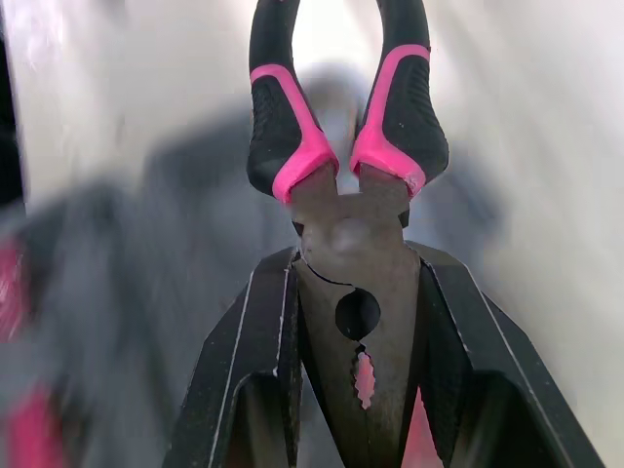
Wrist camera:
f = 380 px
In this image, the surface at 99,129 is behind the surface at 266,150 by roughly thirteen centimetres.
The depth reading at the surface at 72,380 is sixteen centimetres.
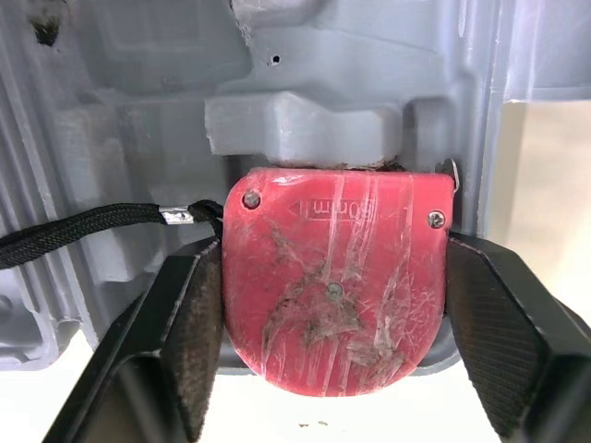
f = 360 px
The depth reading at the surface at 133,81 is ten centimetres.
